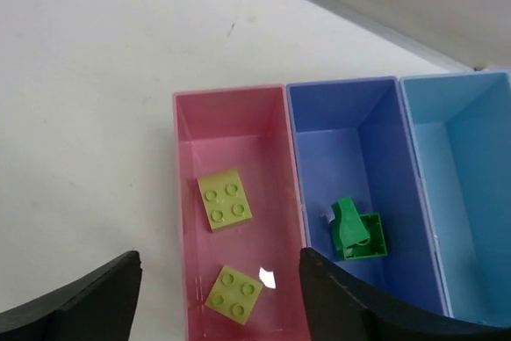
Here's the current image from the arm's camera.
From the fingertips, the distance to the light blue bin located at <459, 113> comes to 241 mm.
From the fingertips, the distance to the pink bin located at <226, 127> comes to 149 mm.
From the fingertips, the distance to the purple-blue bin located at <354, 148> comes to 187 mm.
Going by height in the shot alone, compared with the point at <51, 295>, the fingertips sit higher.
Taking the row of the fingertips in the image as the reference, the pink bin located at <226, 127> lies above it.
